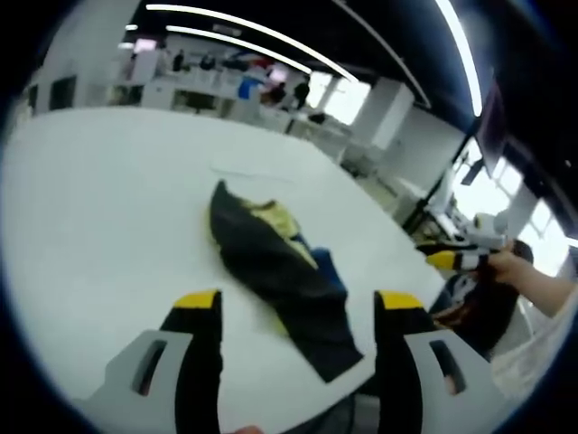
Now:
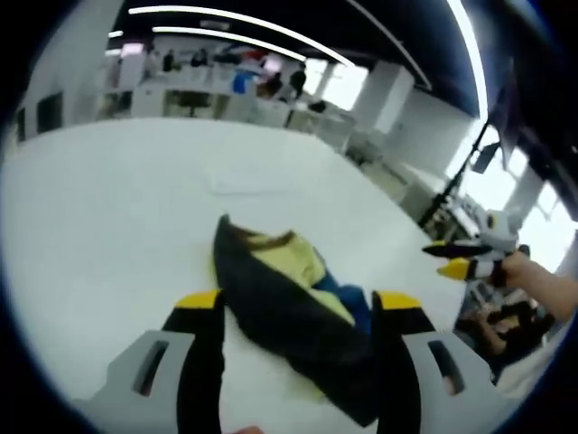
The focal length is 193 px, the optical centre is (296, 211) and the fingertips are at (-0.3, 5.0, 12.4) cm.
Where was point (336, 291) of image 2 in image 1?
[307, 250]
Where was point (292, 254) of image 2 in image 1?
[271, 214]
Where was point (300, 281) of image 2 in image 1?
[277, 231]
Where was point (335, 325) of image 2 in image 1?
[304, 267]
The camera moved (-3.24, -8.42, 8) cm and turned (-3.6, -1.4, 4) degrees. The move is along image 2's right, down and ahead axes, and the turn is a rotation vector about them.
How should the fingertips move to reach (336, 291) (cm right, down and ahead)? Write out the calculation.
Same point in image 1: (307, 250)
Lens distortion: too large to triangulate
Depth ≈ 30.1 cm
Right of the camera ≈ 6.7 cm
Down from the camera ≈ 13.6 cm
Offset = (right, down, depth) - fingertips = (6.7, 13.6, 30.1) - (-0.3, 5.0, 12.4) = (7.0, 8.6, 17.7) cm
Between the fingers? no
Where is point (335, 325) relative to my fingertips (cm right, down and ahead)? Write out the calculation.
Same point in image 1: (304, 267)
Lens distortion: too large to triangulate
Depth ≈ 20.9 cm
Right of the camera ≈ 4.9 cm
Down from the camera ≈ 14.5 cm
Offset = (right, down, depth) - fingertips = (4.9, 14.5, 20.9) - (-0.3, 5.0, 12.4) = (5.2, 9.5, 8.5) cm
Between the fingers? no
